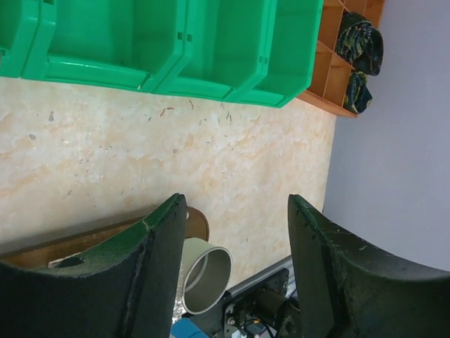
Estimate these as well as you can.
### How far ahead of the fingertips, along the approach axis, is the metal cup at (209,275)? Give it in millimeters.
66 mm

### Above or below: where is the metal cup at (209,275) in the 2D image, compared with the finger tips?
Below

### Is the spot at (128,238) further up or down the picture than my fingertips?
Down

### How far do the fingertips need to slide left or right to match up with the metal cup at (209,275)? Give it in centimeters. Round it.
Left by 3 cm

